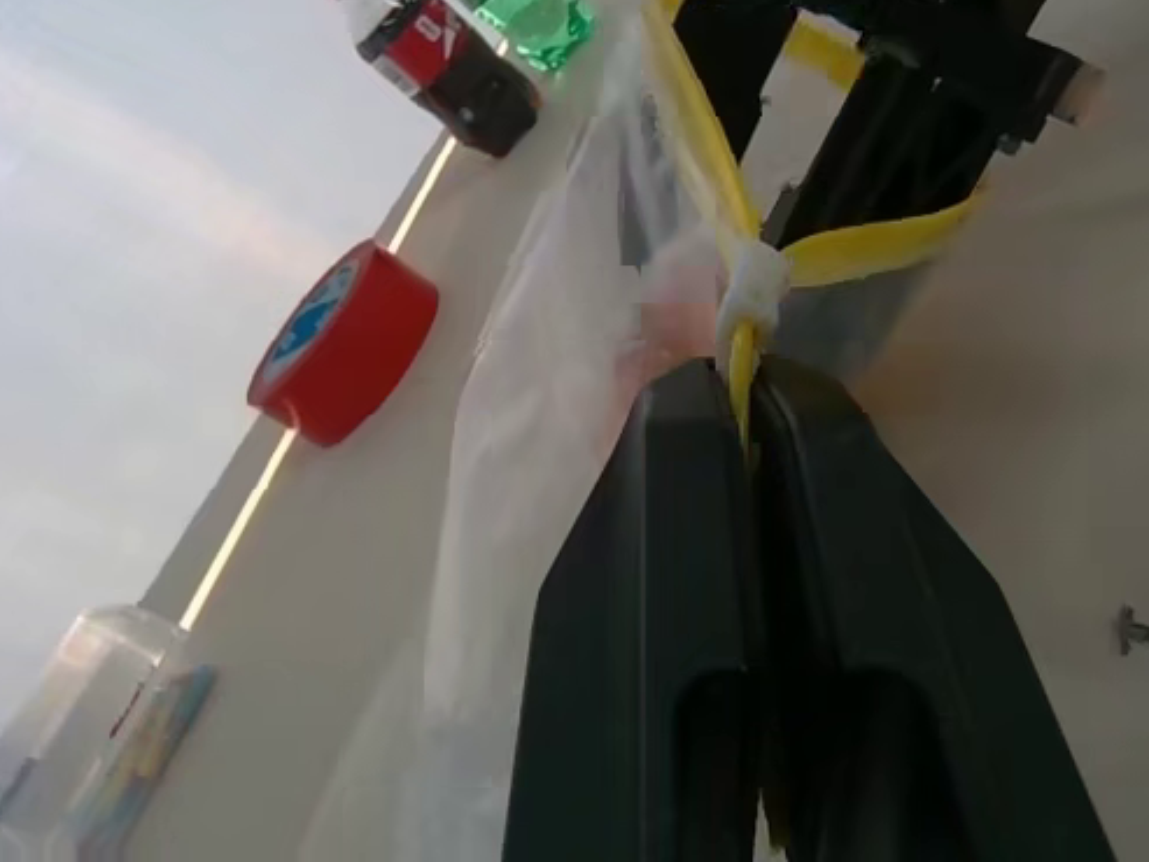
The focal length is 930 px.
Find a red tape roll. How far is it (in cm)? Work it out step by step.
Position in the image: (353, 336)
Edge pixels: (292, 425), (403, 264)
Apparent size = √((403 - 292)² + (425 - 264)²) = 196 px
True size ≈ 10.3 cm
Depth = focal length · true size / apparent size = 930 · 10.3 / 196 = 48.9 cm
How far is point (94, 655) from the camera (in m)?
0.439
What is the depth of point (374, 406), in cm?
48.4
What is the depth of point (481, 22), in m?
0.663
